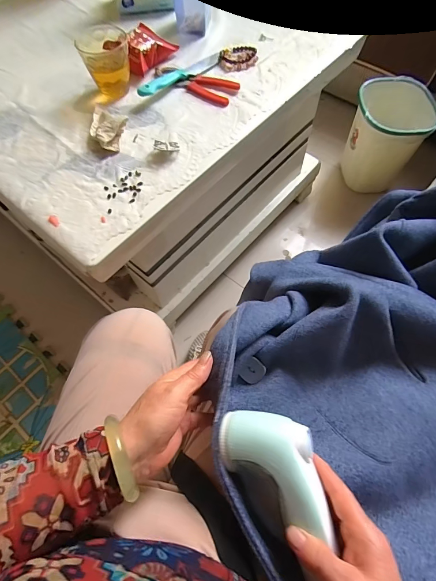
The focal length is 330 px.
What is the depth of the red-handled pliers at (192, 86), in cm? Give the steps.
Edge pixels: (155, 71), (234, 96)
True size across the line of sight ≈ 15.0 cm
Size in pixels = √((234 - 155)² + (96 - 71)²) = 83 px
Distance from the camera = focal length · true size / size in pixels = 330 · 15.0 / 83 = 59.6 cm
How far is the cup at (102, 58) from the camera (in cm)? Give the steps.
Edge pixels: (109, 24), (109, 101)
True size across the line of sight ≈ 13.3 cm
Size in pixels = 101 - 24 = 77 px
Distance from the camera = focal length · true size / size in pixels = 330 · 13.3 / 77 = 57.0 cm
